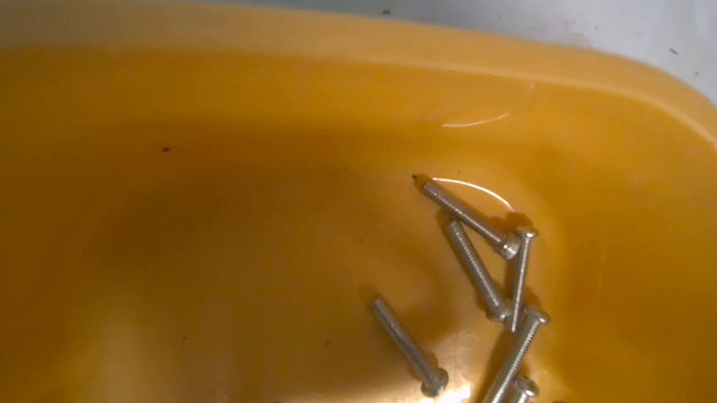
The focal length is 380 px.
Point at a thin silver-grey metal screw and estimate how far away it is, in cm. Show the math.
Position in the image: (435, 376)
Opposite edges: (380, 296), (440, 391)
Apparent size = √((440 − 380)² + (391 − 296)²) = 112 px
Actual size ≈ 3.4 cm
Distance = focal length × actual size ÷ apparent size = 380 × 3.4 ÷ 112 = 11.5 cm
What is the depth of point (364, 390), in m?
0.115
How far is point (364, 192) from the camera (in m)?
0.112
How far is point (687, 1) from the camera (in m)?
0.136
